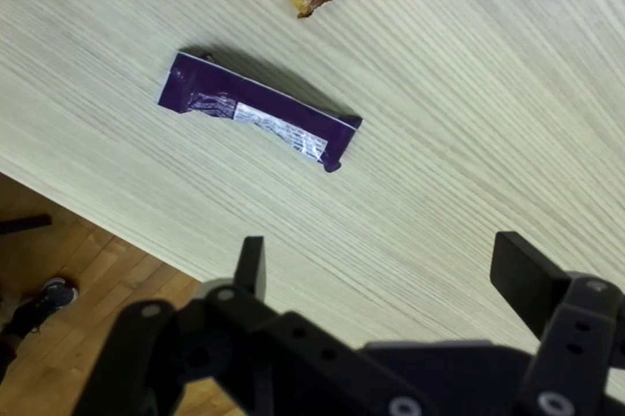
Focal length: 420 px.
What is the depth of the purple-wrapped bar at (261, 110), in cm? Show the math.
Physical span ≈ 13.6 cm
Edges: (168, 73), (348, 144)
Span in the image = √((348 − 168)² + (144 − 73)²) = 193 px
Distance = focal length × physical span / span in the image = 420 × 13.6 / 193 = 29.6 cm
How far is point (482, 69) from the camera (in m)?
0.298
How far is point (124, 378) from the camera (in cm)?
8.6
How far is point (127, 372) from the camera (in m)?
0.088
